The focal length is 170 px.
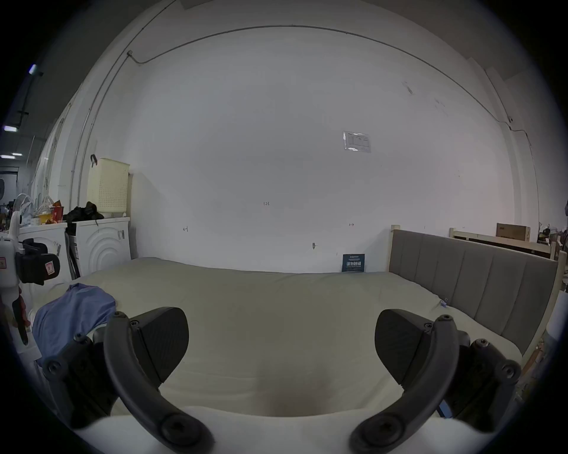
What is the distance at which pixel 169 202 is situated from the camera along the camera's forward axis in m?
1.16

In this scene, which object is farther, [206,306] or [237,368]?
[206,306]

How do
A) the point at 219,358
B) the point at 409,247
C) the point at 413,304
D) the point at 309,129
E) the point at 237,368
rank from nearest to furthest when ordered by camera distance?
the point at 237,368 < the point at 219,358 < the point at 413,304 < the point at 409,247 < the point at 309,129

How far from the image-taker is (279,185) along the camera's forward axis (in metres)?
1.14

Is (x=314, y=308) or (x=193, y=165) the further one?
(x=193, y=165)

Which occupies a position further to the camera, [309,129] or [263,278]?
[309,129]

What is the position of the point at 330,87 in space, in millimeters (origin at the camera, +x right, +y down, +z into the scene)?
(390, -1178, 1063)

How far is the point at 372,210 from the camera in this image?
1.14m

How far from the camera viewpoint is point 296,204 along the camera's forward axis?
45.13 inches

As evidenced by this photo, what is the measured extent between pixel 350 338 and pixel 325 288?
0.42 meters

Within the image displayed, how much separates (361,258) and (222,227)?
1049mm

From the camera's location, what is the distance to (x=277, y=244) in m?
1.16

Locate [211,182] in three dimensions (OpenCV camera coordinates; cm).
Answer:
(-53.7, -33.3, 114.6)

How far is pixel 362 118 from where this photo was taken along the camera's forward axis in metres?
1.08

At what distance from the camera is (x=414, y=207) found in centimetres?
112.4

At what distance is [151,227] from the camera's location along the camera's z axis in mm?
1181

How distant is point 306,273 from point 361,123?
1238mm

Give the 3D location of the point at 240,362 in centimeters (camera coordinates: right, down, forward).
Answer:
(-11.6, 35.8, 34.0)

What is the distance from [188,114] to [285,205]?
1193 millimetres

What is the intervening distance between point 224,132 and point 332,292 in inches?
51.79

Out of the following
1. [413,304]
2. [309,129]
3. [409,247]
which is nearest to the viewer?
[413,304]

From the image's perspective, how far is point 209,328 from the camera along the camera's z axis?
46.7cm

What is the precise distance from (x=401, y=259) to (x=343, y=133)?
0.99 metres
